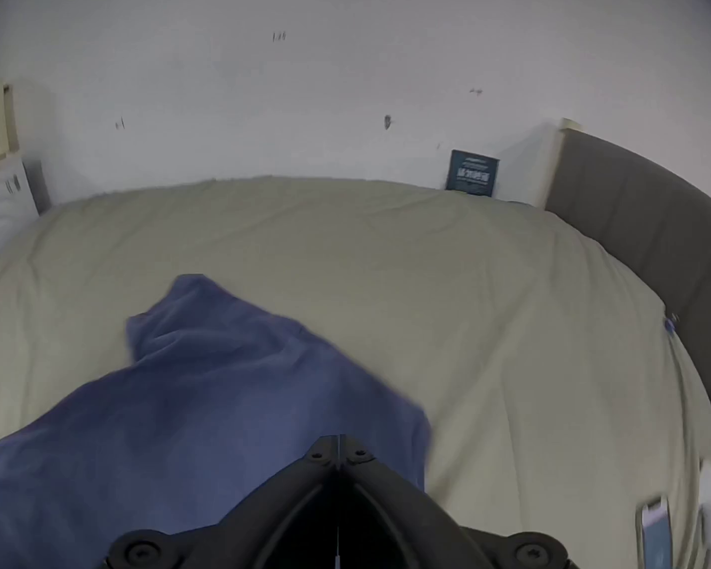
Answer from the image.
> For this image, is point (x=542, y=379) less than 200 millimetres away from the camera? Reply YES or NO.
NO
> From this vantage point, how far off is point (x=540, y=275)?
I'd say 430 millimetres.
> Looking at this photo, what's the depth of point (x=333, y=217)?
Roughly 558 millimetres from the viewpoint.
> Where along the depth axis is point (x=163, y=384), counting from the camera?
About 214 millimetres from the camera.
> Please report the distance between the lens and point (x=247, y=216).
Maybe 550 millimetres.
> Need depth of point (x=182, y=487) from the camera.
It's roughly 151 millimetres from the lens.
